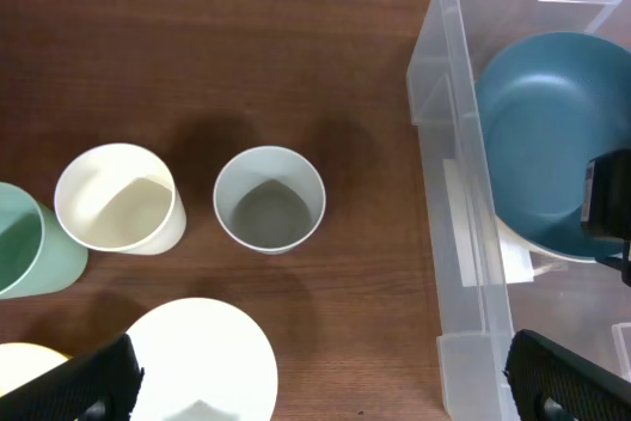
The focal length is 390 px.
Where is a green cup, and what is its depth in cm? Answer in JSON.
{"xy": [13, 257], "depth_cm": 31.0}
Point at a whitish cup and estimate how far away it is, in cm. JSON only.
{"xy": [120, 211], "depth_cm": 32.5}
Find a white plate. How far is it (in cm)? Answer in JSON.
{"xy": [200, 342], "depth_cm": 30.9}
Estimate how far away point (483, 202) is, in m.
0.232
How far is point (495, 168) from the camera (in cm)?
37.8
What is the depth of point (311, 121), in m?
0.384
